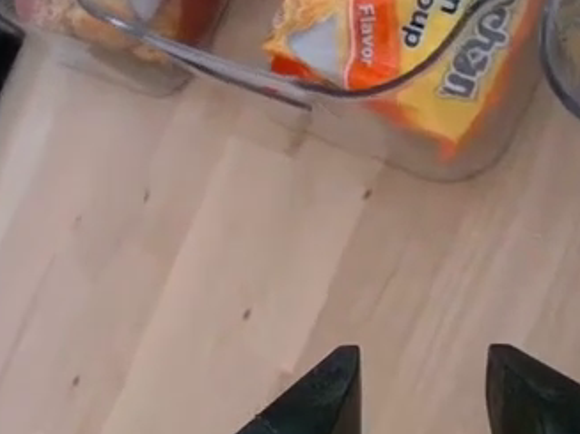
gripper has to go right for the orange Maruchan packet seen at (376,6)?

no

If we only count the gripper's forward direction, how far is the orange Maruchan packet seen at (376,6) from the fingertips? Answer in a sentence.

Looking down the gripper's axis, the fingertips are behind the orange Maruchan packet seen at (376,6) by 0.148 m.

